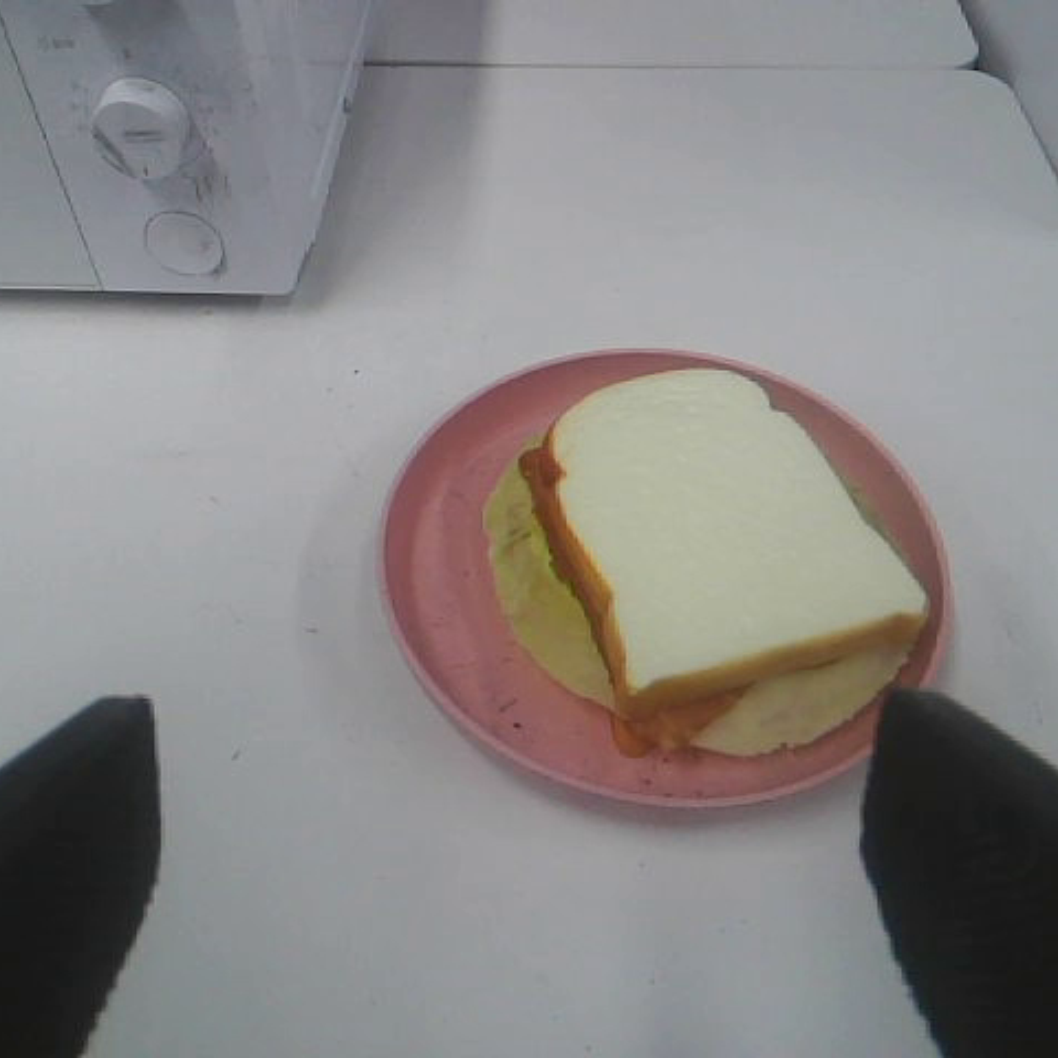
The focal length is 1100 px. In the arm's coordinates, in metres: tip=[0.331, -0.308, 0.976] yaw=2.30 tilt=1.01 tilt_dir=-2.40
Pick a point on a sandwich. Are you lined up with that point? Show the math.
Sandwich: pixel (713, 541)
Going straight down, the gripper lands: below the image
Error right in the image ≈ 0.073 m
Error up in the image ≈ 0.167 m
Image right, in the arm's axes = (cos(yaw), sin(yaw)) = (cos(2.30), sin(2.30)) = (-0.666, 0.746)
Image up, in the arm's axes = (-sin(yaw), cos(yaw)) = (-0.746, -0.666)
Move = error right × image right + error up × image up = 0.073 × (-0.666, 0.746) + 0.167 × (-0.746, -0.666) = (-0.173, -0.057) m
Target = tip + move = (0.331, -0.308) + (-0.173, -0.057) = (0.158, -0.365) m
Length of the move = √((-0.173)² + (-0.057)²) = 0.182 m
Lined up (within 0.02 m)? 0.182 ≥ 0.02, so no
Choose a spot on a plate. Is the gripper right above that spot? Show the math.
Plate: pixel (450, 598)
Going straight down, the gripper lands: below the image
Error right in the image ≈ -0.021 m
Error up in the image ≈ 0.174 m
Image right, in the arm's axes = (cos(yaw), sin(yaw)) = (cos(2.30), sin(2.30)) = (-0.666, 0.746)
Image up, in the arm's axes = (-sin(yaw), cos(yaw)) = (-0.746, -0.666)
Move = error right × image right + error up × image up = -0.021 × (-0.666, 0.746) + 0.174 × (-0.746, -0.666) = (-0.116, -0.132) m
Target = tip + move = (0.331, -0.308) + (-0.116, -0.132) = (0.215, -0.440) m
Length of the move = √((-0.116)² + (-0.132)²) = 0.176 m
Lined up (within 0.02 m)? 0.176 ≥ 0.02, so no
